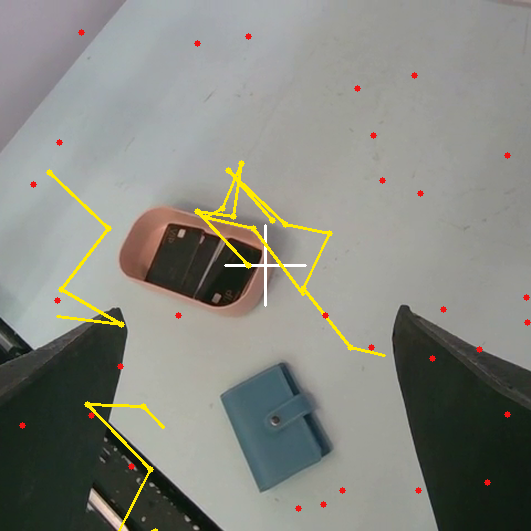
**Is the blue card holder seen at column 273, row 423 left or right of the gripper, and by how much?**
right 1.3cm

